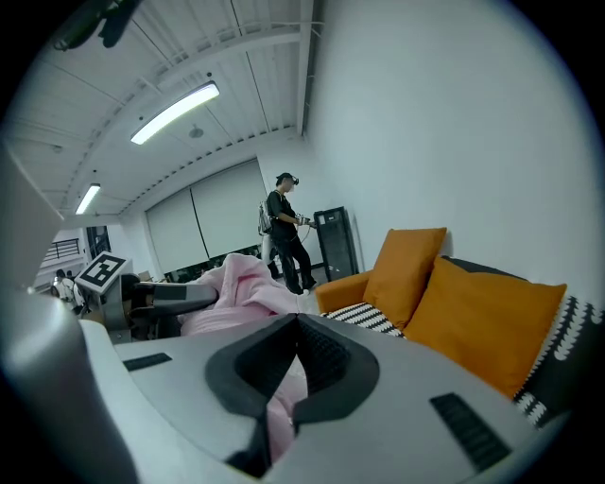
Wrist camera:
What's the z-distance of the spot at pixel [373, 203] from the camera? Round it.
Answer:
111 centimetres
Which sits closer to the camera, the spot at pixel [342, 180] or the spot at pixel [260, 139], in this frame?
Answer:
the spot at pixel [342, 180]
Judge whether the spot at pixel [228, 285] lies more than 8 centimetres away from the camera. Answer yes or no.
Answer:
yes
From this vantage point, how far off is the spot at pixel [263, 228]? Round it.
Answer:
176 centimetres
